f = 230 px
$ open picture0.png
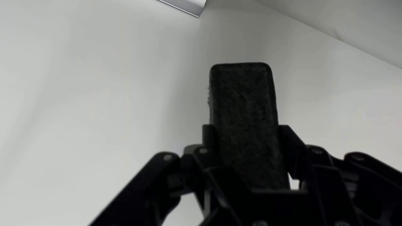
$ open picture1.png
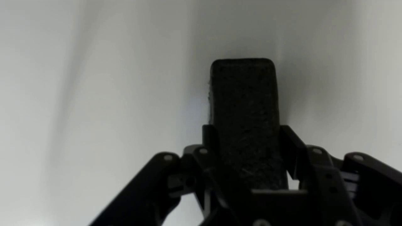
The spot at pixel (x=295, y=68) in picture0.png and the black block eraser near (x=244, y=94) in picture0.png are 249 millimetres apart.
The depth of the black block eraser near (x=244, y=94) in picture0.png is 165 millimetres.
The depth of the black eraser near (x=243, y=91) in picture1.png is 162 millimetres.
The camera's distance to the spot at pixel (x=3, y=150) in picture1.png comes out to 245 millimetres.
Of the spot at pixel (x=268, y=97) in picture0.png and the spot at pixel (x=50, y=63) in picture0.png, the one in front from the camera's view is the spot at pixel (x=268, y=97) in picture0.png.
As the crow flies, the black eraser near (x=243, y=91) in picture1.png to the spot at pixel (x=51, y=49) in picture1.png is 201 millimetres.
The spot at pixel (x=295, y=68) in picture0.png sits 374 millimetres from the camera.
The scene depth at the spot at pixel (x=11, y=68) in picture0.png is 303 millimetres.
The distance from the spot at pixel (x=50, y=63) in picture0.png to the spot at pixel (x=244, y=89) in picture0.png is 280 millimetres.
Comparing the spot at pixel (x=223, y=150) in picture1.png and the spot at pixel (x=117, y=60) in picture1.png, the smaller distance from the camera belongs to the spot at pixel (x=223, y=150) in picture1.png.
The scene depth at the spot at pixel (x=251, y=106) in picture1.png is 158 millimetres.
